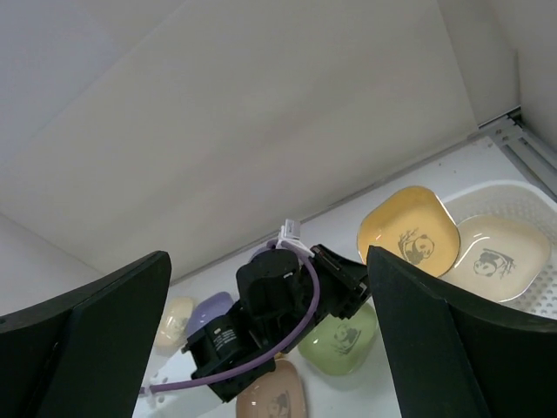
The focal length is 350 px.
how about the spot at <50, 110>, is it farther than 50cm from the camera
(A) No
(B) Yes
(B) Yes

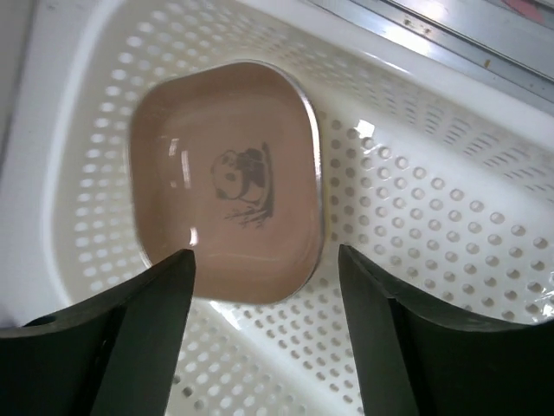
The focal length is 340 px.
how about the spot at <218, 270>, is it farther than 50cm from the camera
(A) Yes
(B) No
(B) No

